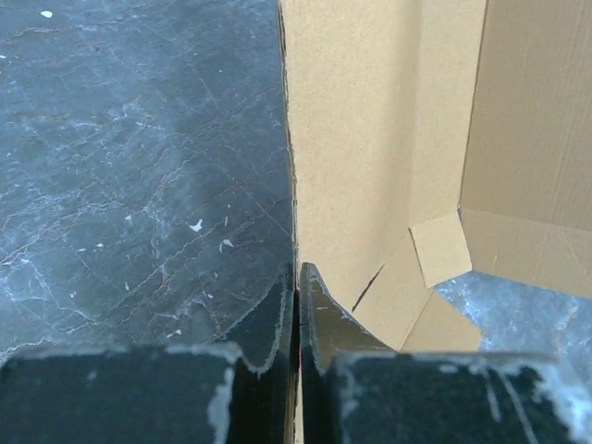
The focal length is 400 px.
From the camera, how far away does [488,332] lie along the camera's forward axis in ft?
1.223

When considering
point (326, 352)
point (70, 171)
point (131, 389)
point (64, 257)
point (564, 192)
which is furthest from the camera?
point (564, 192)

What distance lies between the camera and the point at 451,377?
0.105ft

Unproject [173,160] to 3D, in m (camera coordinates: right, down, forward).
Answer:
(-0.093, -0.047, 0.304)

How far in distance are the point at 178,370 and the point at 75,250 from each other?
0.253 m

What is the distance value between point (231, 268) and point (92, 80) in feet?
0.581

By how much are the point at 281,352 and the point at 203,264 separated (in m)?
0.216

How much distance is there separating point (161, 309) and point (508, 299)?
33.6 centimetres

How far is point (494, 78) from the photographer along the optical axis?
0.305 meters

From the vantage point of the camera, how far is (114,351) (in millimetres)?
34

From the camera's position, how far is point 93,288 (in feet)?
0.808

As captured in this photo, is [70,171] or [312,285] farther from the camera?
[70,171]

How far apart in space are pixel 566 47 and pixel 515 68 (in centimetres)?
3.3

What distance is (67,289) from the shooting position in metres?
0.240

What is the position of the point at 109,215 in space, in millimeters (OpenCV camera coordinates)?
(-124, -4, 268)

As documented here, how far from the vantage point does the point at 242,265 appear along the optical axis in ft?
0.964

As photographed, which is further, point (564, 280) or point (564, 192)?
point (564, 280)

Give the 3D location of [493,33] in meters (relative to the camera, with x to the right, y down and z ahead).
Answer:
(0.146, -0.139, 0.291)

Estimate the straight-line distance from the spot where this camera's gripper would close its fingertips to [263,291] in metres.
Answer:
0.149

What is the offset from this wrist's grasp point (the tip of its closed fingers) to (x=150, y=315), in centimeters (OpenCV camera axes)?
(-9.3, 4.0, 10.4)

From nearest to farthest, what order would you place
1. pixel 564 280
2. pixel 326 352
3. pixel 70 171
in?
pixel 326 352, pixel 70 171, pixel 564 280

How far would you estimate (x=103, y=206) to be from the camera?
0.879 feet

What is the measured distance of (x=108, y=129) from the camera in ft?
0.957

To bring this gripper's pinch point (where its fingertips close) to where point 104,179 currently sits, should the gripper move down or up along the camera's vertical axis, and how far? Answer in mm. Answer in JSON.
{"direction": "up", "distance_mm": 48}

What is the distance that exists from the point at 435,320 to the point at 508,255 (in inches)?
3.74

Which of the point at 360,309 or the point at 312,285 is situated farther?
the point at 360,309

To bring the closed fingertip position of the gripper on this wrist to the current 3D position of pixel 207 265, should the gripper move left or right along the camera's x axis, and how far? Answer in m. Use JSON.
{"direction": "left", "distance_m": 0.063}
